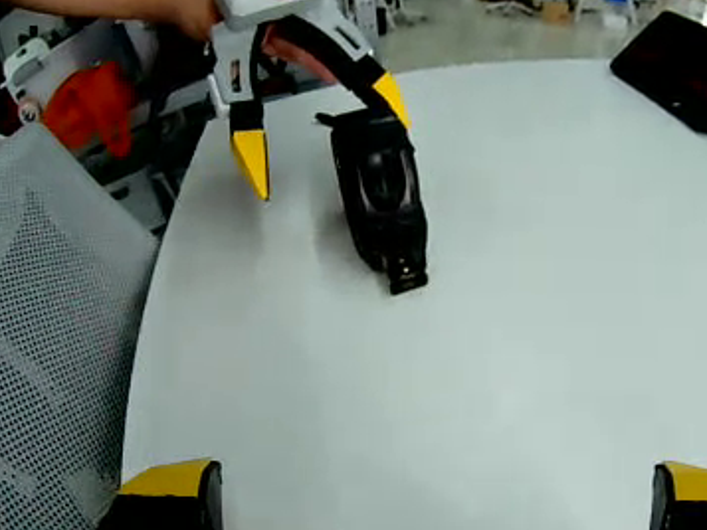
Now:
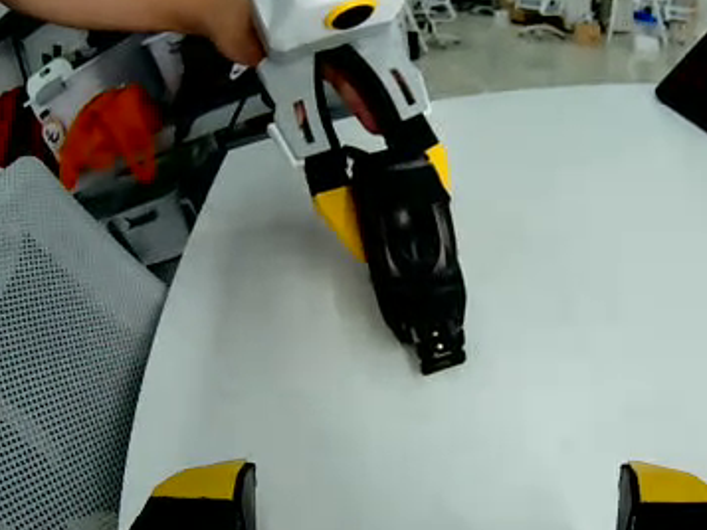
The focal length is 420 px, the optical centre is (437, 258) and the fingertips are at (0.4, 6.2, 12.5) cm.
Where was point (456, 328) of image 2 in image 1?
[420, 255]
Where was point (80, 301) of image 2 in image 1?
[81, 256]
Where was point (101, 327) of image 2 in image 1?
[102, 278]
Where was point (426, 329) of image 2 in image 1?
[394, 256]
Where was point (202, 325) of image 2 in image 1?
[193, 276]
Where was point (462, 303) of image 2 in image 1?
[424, 234]
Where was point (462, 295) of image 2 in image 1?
[424, 227]
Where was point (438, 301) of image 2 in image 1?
[404, 232]
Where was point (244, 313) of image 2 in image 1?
[233, 260]
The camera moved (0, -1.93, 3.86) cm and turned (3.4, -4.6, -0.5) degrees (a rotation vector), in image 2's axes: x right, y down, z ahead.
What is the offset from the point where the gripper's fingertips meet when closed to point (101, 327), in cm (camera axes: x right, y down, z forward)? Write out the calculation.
In image 1: (102, 278)
Lens distortion: noticeable, but triangulation still works here
Corrected for the turn = (102, 278) rotated by (-3.4, 4.6, 0.5) degrees = (152, 299)
Disparity in x = 152 − 101 = 51 px
Pixels from centre = 152 − 437 = -285 px
Depth = (focal length × move right − pixels from centre × move ahead) / disparity = (420 × 0 − (-285) × 3.86) / 51 = (0 − (-1100.1)) / 51 = 1100.1 / 51 = 21.6 cm
Right of the camera ≈ -22.8 cm
Down from the camera ≈ 4.7 cm
Offset = (right, down, depth) − fingertips = (-22.8, 4.7, 21.6) − (0.4, 6.2, 12.5) = (-23.2, -1.5, 9.1) cm
Is that point where the fingertips would close? no
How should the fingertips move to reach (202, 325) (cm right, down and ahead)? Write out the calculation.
In image 1: (193, 276)
Lens distortion: too large to triangulate
Depth by eye ≈ 24.4 cm
Right of the camera ≈ -15.5 cm
Down from the camera ≈ 4.4 cm
Offset = (right, down, depth) − fingertips = (-15.5, 4.4, 24.4) − (0.4, 6.2, 12.5) = (-15.9, -1.8, 11.9) cm
Is that point where the fingertips would close? no
